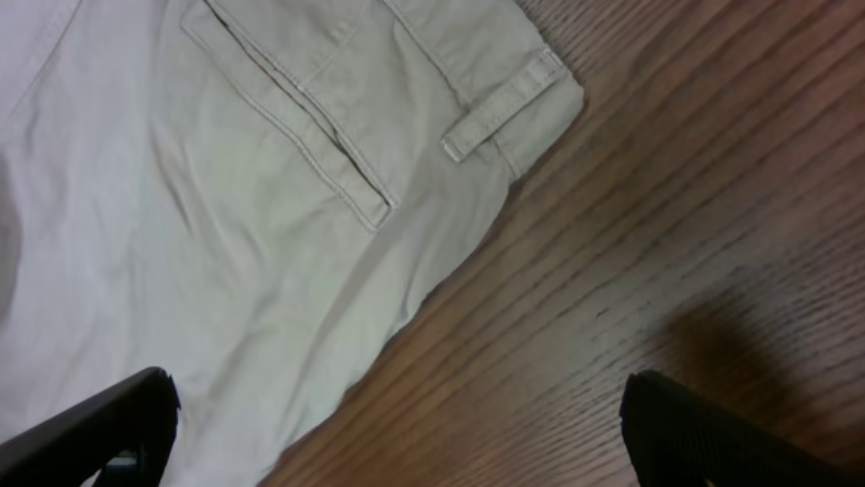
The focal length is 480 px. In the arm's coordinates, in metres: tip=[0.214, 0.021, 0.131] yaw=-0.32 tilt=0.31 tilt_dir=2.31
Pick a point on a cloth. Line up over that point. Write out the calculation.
Cloth: at (241, 133)
Where the gripper would land: (481, 216)
Offset right in the image ≈ -0.129 m
Offset up in the image ≈ 0.035 m
Image right, in the arm's axes = (cos(yaw), sin(yaw)) = (cos(-0.32), sin(-0.32)) = (0.949, -0.315)
Image up, in the arm's axes = (-sin(yaw), cos(yaw)) = (0.315, 0.949)
Move = offset right * image right + offset up * image up = -0.129 * (0.949, -0.315) + 0.035 * (0.315, 0.949) = (-0.111, 0.074) m
Target = tip + move = (0.214, 0.021) + (-0.111, 0.074) = (0.103, 0.095) m
Distance to move = sqrt((-0.111)^2 + 0.074^2) = 0.133 m
Lined up to begin with (within 0.02 m)? 0.133 >= 0.02, so no
